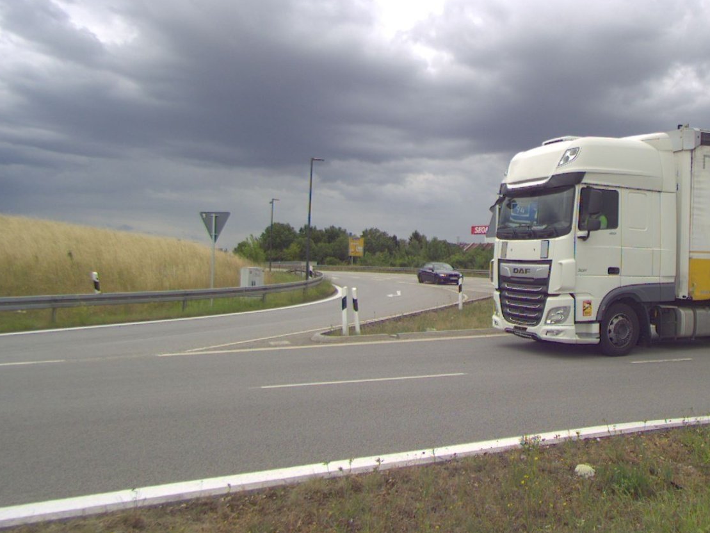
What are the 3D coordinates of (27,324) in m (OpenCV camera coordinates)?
(-7.65, 1.33, 16.27)

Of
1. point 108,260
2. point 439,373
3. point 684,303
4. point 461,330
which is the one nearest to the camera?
point 439,373

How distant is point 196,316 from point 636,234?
1191cm

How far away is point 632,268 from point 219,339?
26.3 feet

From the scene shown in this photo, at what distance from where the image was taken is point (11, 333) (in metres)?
14.5

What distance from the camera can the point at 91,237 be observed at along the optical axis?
30.2 m

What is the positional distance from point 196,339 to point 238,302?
9096mm

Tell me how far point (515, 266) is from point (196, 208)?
45.1ft

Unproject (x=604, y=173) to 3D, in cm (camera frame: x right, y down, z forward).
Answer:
(436, -157, 1057)

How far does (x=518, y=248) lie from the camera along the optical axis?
12.3 meters

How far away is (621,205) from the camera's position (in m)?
11.2

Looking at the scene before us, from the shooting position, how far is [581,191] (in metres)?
11.0

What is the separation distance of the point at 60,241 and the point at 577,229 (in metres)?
23.5

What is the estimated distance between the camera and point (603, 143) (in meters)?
10.6

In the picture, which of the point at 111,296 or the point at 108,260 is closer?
the point at 111,296

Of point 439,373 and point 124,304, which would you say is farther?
point 124,304

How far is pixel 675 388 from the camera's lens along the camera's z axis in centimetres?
731

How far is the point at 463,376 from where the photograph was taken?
27.4ft

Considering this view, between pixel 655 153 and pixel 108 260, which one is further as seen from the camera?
pixel 108 260

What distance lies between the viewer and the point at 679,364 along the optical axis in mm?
9072

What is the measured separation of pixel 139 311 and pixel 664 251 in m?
14.4

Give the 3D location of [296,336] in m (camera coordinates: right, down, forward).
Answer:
(-1.12, 1.36, 12.96)

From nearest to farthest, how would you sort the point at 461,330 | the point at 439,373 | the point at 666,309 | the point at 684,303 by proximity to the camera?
the point at 439,373 < the point at 684,303 < the point at 666,309 < the point at 461,330
